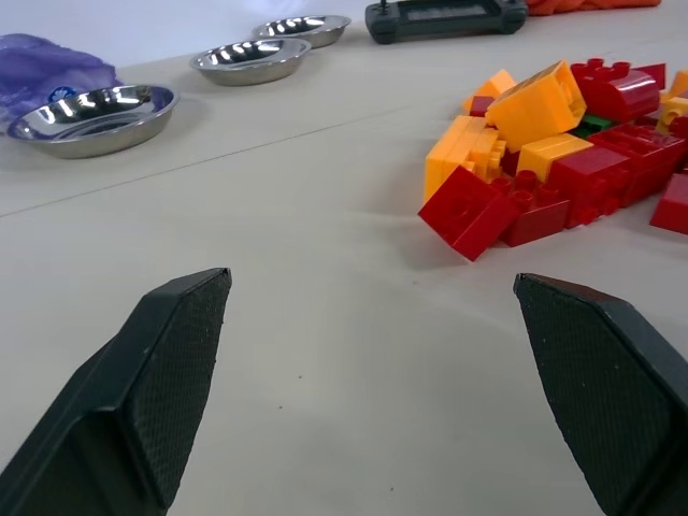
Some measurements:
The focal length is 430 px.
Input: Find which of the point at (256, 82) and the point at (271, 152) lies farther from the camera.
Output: the point at (256, 82)
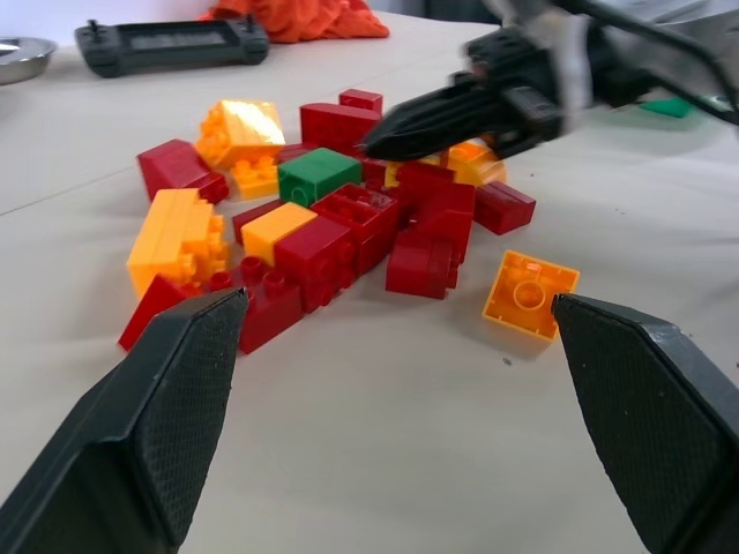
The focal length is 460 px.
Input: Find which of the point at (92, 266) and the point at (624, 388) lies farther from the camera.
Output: the point at (92, 266)
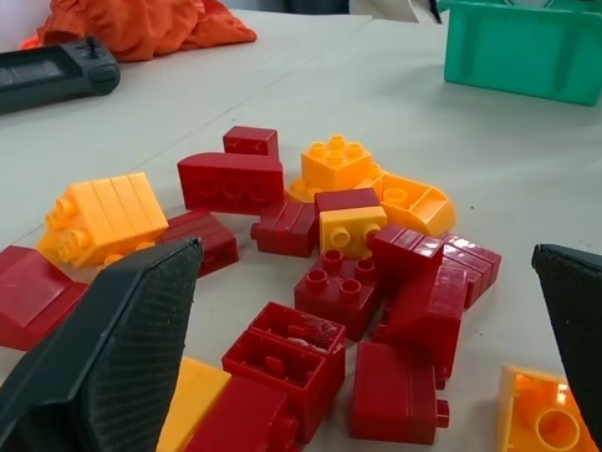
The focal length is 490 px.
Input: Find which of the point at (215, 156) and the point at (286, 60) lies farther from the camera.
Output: the point at (286, 60)
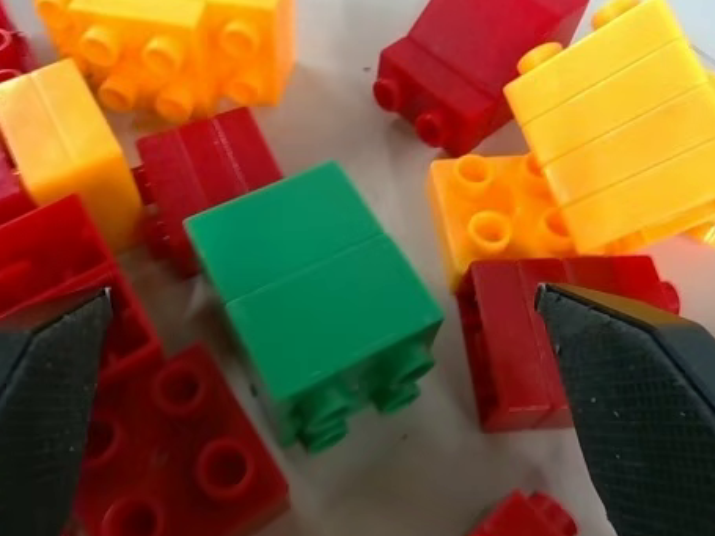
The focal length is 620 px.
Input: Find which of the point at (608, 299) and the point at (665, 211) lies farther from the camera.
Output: the point at (665, 211)
